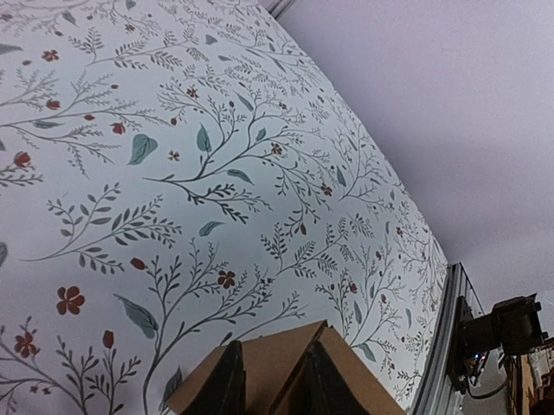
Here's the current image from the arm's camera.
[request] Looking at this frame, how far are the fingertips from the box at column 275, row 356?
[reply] 10 mm.
